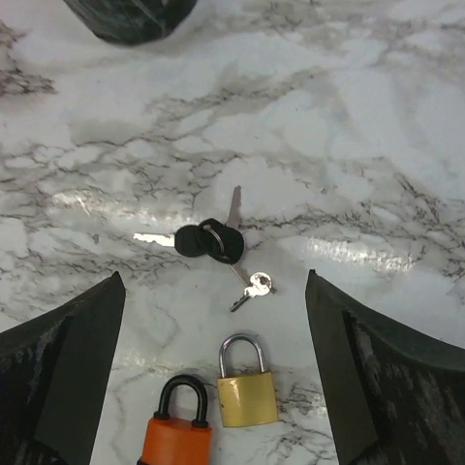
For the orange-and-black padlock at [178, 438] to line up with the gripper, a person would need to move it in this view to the right.
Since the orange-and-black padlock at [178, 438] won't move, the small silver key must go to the left in the image to meet it.
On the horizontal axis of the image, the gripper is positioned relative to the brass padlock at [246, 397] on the left.
